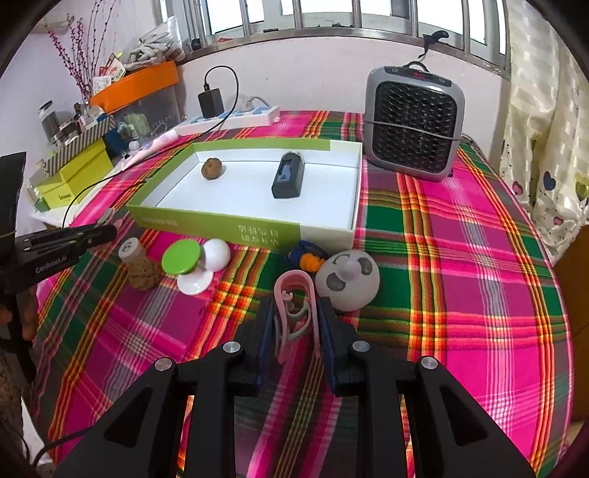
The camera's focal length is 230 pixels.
Measure the straight-line distance from pixel (119, 275) to pixel (193, 264).
1: 117 millimeters
2: 53 millimeters
3: 79 millimeters
4: 36 millimeters
1: 117 millimeters
Measure the straight-line distance from pixel (136, 368) to pixel (299, 402).
1: 259 millimeters
2: 122 millimeters
2: 122 millimeters
Measure the straight-line distance from pixel (287, 121) to pixel (392, 258).
1: 216 millimeters
2: 369 millimeters
2: 369 millimeters
